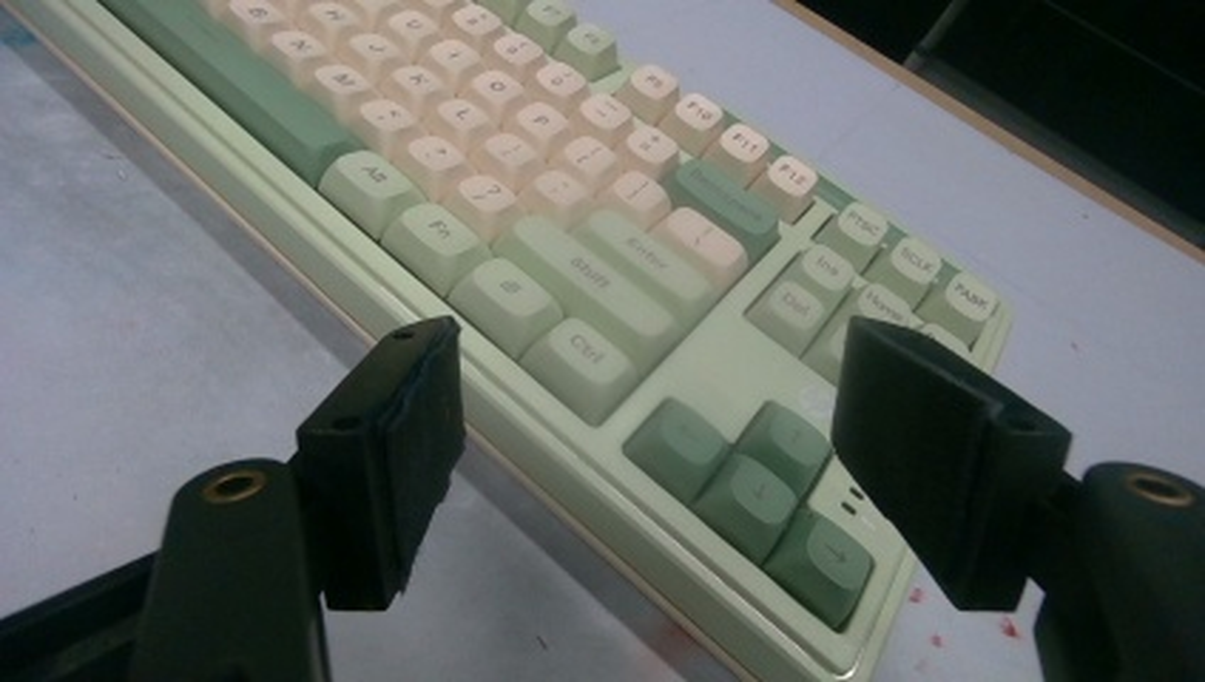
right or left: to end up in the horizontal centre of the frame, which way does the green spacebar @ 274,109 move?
Right
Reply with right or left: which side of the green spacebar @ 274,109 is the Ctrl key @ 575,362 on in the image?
Right
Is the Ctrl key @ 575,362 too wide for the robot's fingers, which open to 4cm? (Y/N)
N
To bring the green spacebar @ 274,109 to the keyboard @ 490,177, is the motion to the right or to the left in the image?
Right
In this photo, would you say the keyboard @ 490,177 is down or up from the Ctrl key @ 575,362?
Up
